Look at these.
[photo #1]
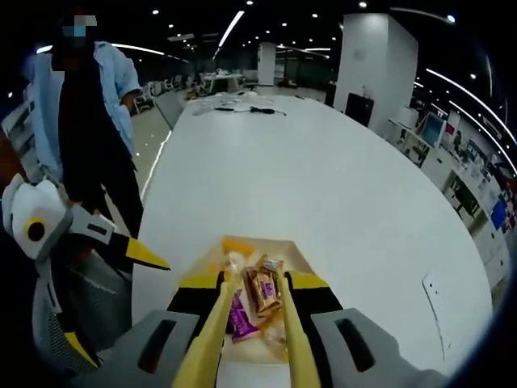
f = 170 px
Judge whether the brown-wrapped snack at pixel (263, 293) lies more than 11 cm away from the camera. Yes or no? Yes
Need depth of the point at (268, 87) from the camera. 464.0 cm
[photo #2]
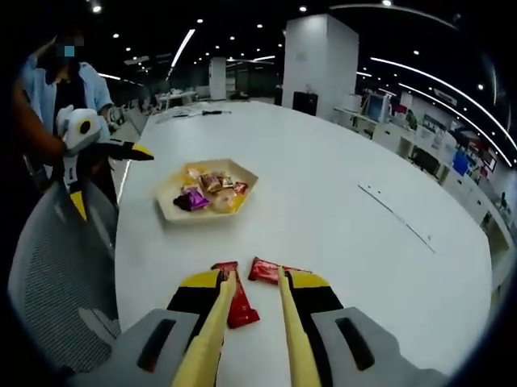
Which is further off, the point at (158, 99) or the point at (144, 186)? The point at (158, 99)
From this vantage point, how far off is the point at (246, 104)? 148.9 cm
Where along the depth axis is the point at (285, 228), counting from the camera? 29.0 cm
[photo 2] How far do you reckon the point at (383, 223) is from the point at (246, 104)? 157.6 cm
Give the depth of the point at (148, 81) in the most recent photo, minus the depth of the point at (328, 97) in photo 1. 107.2 cm
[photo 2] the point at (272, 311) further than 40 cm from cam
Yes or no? No
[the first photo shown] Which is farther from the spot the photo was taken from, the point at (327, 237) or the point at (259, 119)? The point at (259, 119)
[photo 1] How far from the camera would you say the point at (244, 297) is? 22.5 cm
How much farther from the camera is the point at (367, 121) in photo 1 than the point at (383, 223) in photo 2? 163.1 cm
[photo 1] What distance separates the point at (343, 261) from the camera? 27.4 cm
